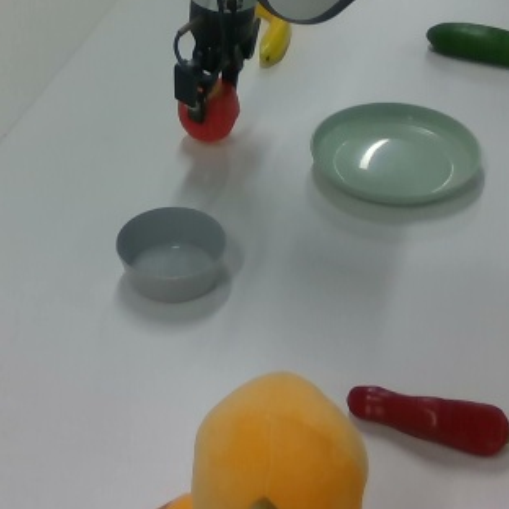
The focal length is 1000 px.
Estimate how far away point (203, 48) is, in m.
1.136
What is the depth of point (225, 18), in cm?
109.8
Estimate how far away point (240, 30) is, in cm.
111.6
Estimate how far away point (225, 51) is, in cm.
117.0
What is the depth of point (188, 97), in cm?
116.9
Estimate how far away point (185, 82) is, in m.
1.150
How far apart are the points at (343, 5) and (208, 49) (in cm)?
21.9
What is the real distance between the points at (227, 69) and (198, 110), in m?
0.076
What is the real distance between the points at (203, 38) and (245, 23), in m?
0.051
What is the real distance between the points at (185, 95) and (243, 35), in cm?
10.2
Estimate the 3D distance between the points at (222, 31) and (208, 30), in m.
0.017
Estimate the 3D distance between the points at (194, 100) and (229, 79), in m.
0.100
